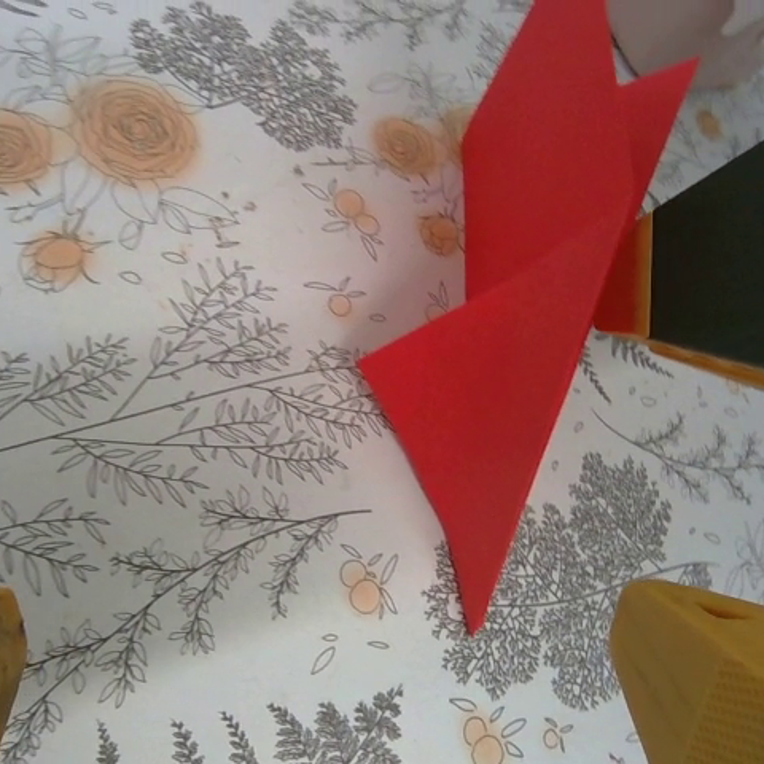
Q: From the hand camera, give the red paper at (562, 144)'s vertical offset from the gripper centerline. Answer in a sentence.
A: The vertical component of the red paper's offset from the gripper axis, in the wrist image, is 57 millimetres up.
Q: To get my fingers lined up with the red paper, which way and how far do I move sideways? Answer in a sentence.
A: The horizontal offset in the image from the tool tip to the red paper is 72 millimetres to the right.
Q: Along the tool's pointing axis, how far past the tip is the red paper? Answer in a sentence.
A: For the fingertips to be even with the red paper, the arm must advance 123 millimetres.
